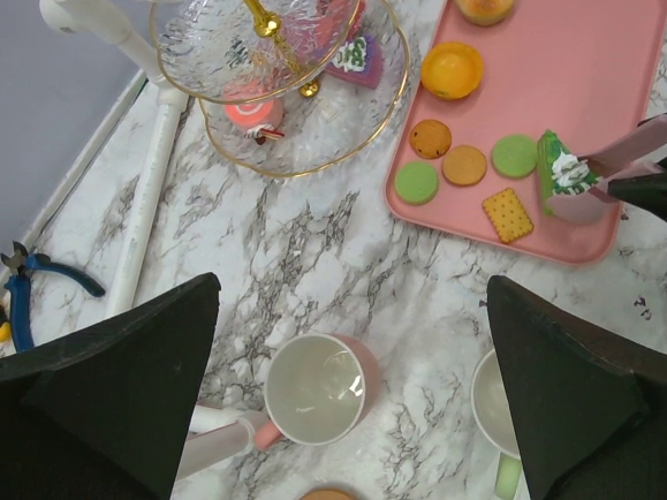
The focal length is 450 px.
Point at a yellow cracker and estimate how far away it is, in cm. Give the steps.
Position in the image: (507, 212)
Opposite edges: (496, 194), (519, 237)
Size in pixels = sqrt((519 - 496)**2 + (237 - 194)**2) = 49 px
Physical size ~ 4.7 cm
Distance from the camera = focal length * physical size / size in pixels = 450 * 4.7 / 49 = 43.2 cm
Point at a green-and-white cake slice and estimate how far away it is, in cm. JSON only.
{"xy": [561, 169], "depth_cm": 37.0}
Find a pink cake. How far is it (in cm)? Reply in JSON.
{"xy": [255, 114], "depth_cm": 48.4}
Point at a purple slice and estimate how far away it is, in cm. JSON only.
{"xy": [355, 57], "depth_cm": 46.7}
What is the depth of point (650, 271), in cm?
40.1
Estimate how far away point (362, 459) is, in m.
0.420
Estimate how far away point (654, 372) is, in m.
0.071
